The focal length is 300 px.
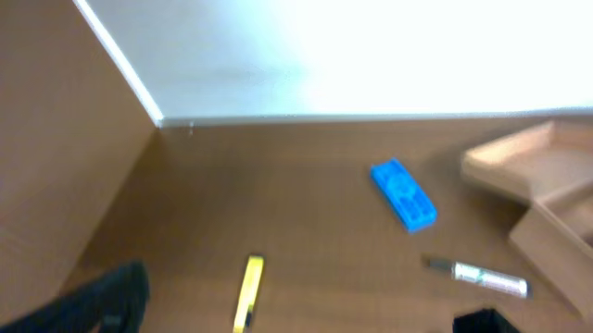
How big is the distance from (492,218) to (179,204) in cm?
60.2

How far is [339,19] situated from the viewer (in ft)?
1.880

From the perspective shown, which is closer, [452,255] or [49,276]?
[452,255]

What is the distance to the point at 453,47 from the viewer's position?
0.582m

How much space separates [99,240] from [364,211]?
0.534 metres

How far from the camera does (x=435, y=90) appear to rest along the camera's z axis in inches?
25.96

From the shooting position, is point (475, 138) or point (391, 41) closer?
point (391, 41)

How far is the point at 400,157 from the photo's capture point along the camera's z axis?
2.081 ft

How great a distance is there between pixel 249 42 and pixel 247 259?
1.441 feet

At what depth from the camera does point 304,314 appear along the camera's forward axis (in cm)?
46.3

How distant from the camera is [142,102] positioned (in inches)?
30.61

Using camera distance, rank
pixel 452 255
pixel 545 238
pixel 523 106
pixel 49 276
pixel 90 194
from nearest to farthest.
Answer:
pixel 545 238
pixel 452 255
pixel 49 276
pixel 90 194
pixel 523 106

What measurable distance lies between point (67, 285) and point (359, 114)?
703mm

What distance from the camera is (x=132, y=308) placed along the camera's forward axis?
8.7 centimetres

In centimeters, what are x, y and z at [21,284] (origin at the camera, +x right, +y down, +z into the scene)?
(-45.2, 19.2, 48.9)

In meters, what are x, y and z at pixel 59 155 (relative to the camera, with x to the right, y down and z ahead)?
(-0.442, -0.021, 0.554)

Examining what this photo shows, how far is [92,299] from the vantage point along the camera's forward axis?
0.070 meters

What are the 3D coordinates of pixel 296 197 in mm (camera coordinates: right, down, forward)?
(-3, 61, 607)

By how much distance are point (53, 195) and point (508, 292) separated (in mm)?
774

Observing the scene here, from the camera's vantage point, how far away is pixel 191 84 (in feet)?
2.418

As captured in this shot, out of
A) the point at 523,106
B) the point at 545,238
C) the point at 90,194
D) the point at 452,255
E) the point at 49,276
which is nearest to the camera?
the point at 545,238

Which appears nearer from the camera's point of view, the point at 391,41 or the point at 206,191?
the point at 391,41

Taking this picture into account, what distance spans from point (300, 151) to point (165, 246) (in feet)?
1.119
